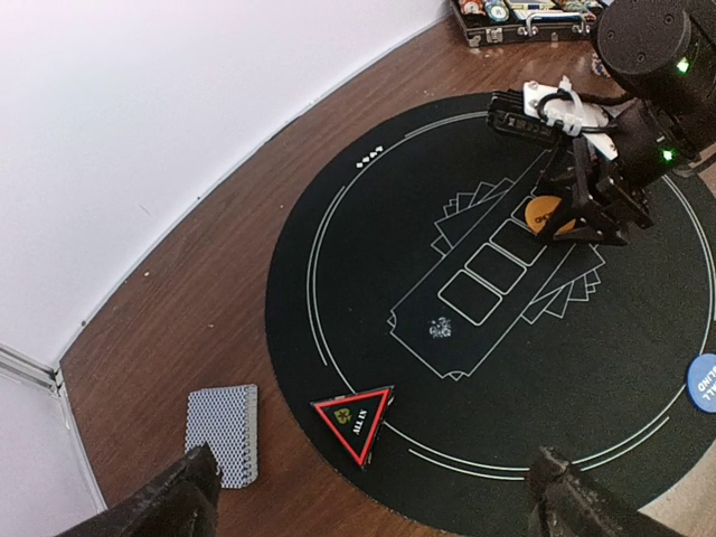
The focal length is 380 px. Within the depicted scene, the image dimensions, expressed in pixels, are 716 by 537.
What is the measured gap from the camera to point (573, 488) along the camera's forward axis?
6.8 centimetres

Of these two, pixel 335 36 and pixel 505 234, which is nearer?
pixel 505 234

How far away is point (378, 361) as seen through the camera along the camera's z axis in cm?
29.9

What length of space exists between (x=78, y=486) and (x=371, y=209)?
468 millimetres

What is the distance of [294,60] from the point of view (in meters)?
0.493

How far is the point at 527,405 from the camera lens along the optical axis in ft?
0.815

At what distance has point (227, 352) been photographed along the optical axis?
34.3 centimetres

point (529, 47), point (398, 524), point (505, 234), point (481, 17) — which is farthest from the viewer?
point (481, 17)

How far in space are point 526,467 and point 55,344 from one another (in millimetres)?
619

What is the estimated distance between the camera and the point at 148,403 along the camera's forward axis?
1.107 ft

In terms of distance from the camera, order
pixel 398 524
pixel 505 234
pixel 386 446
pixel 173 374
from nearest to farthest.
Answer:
pixel 398 524 → pixel 386 446 → pixel 505 234 → pixel 173 374

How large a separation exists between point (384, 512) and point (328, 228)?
0.892 ft

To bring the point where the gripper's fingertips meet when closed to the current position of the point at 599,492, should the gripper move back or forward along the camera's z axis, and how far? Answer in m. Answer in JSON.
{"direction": "back", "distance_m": 0.030}

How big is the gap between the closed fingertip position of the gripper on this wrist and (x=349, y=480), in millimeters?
189

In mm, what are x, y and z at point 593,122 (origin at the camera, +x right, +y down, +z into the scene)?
(165, -115, 225)

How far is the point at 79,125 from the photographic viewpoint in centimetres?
33.7

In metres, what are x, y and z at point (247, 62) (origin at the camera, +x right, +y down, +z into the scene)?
(-0.167, -0.304, 0.448)

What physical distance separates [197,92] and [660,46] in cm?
49.7

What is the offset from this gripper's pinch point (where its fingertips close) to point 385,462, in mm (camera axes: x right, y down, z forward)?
(12, 82, 163)

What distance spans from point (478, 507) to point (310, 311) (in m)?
0.218

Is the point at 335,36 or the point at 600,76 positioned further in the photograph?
the point at 335,36

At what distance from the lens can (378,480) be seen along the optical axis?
25.0cm

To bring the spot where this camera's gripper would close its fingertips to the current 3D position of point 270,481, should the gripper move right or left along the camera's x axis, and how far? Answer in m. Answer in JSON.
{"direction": "left", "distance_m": 0.080}

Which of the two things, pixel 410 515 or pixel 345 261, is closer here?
pixel 410 515

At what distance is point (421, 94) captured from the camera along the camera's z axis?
0.474 m

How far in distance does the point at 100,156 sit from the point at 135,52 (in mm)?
137

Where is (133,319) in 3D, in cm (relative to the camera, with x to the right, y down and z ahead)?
(-29.0, 4.9, 40.5)
